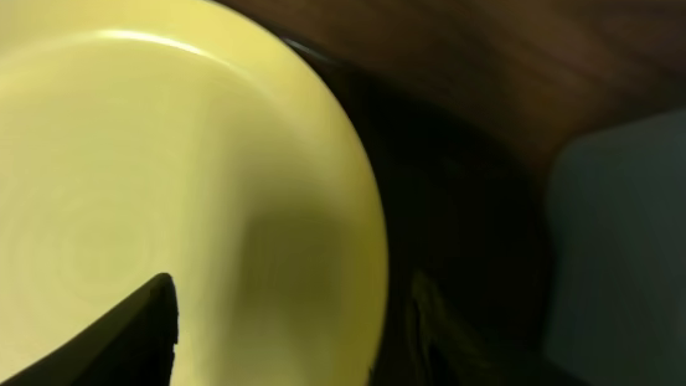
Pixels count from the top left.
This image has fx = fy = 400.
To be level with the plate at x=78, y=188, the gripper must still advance 0.053 m.
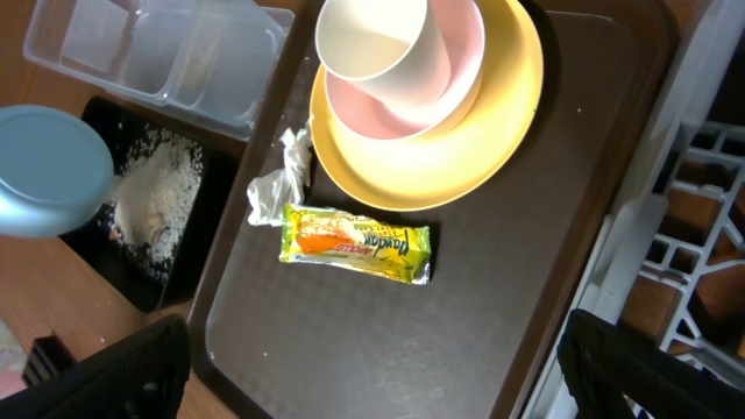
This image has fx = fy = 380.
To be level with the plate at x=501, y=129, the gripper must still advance 0.191 m.
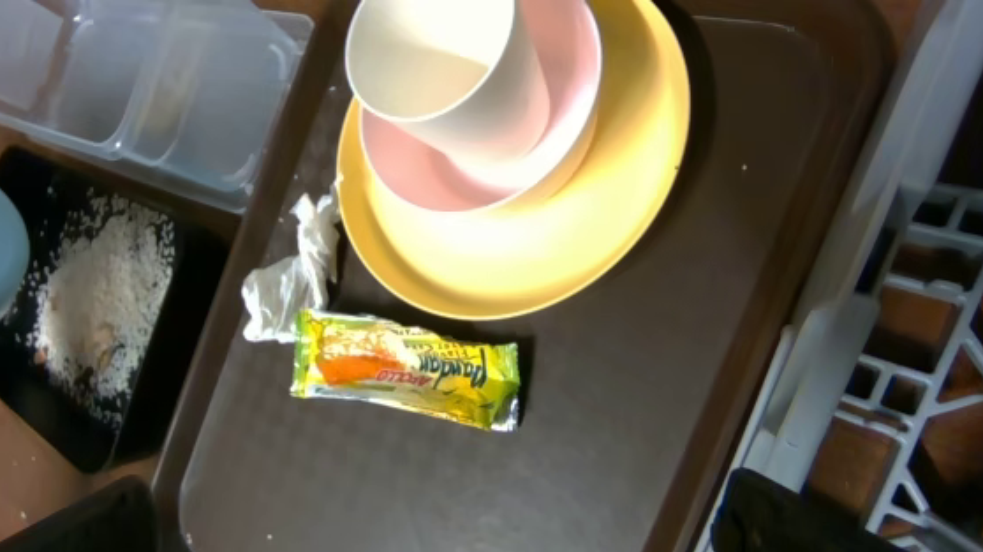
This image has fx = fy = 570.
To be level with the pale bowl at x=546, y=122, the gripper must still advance 0.194 m.
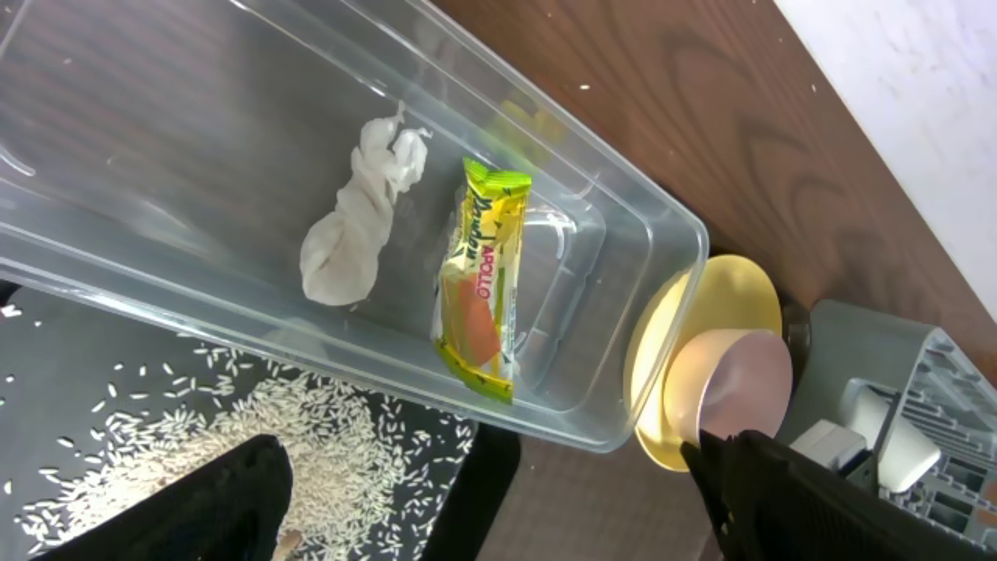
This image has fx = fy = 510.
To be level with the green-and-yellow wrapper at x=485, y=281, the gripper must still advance 0.164 m.
